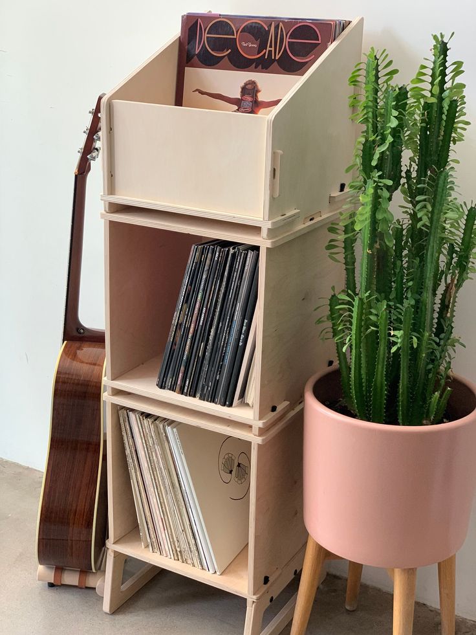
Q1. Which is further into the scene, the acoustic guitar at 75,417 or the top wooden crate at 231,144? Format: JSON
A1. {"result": "acoustic guitar"}

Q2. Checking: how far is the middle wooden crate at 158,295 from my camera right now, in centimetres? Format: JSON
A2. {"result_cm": 249.4}

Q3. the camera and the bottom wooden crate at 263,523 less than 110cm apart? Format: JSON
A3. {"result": false}

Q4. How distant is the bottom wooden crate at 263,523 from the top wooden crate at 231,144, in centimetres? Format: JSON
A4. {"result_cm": 78.2}

